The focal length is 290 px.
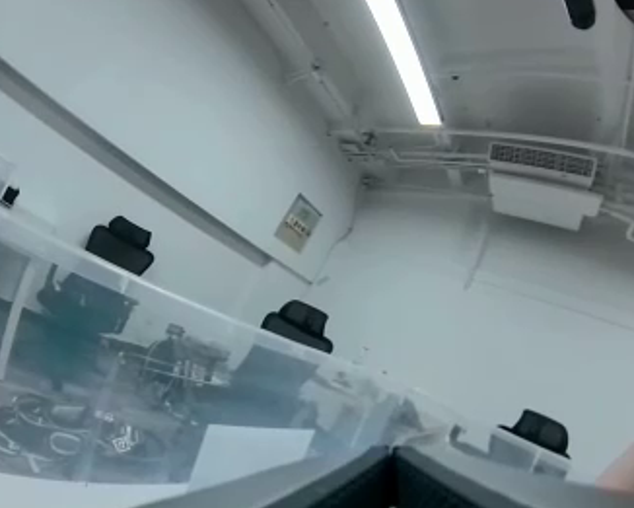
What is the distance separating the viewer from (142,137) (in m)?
2.223

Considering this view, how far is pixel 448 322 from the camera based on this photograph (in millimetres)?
2528

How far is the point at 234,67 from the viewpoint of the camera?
2528 millimetres

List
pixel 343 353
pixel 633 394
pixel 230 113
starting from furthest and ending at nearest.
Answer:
pixel 343 353 > pixel 230 113 > pixel 633 394

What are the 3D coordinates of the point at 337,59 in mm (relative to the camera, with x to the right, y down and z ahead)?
(125, -1872, 2641)

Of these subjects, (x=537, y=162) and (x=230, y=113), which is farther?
(x=230, y=113)

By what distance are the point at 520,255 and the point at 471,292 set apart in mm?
620

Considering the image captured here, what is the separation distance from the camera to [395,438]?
17.85 inches

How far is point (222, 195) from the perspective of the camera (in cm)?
277.3

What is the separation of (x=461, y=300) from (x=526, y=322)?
0.643m

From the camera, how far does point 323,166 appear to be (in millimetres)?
3435

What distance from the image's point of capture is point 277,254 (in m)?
3.278

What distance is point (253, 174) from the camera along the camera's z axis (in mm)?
2917

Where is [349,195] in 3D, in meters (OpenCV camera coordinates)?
(0.397, -0.754, 3.774)

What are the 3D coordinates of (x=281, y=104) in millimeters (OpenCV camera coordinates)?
(-394, -1498, 2906)

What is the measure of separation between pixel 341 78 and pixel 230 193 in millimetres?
1523

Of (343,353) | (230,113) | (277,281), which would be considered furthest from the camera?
(277,281)

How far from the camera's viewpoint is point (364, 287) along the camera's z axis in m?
3.248

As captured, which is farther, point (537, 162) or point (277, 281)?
point (277, 281)

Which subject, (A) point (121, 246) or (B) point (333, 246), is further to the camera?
(B) point (333, 246)

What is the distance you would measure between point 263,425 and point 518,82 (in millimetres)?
2832

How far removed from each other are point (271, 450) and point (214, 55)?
2981 millimetres

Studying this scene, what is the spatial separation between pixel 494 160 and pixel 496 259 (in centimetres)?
98.4
